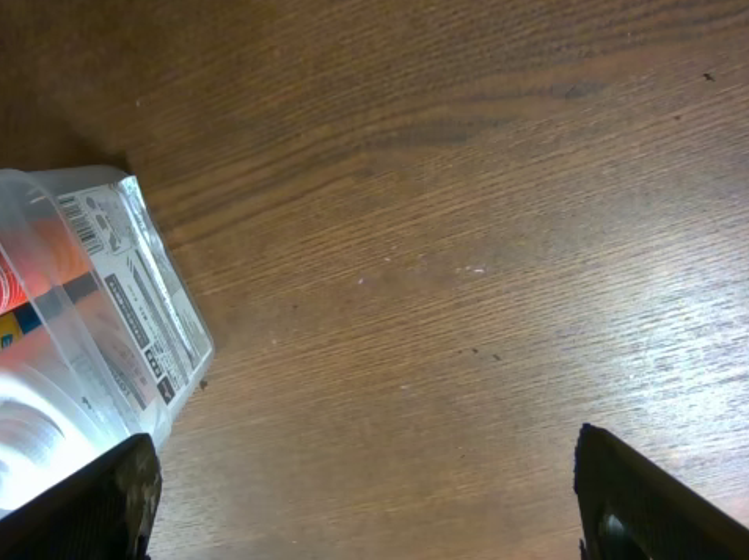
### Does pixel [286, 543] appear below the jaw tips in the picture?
yes

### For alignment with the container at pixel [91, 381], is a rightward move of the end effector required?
no

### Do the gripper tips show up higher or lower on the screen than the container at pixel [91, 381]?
lower

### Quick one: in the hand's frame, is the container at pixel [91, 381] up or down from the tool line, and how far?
1.2 in down

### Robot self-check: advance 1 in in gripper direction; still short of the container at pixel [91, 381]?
yes

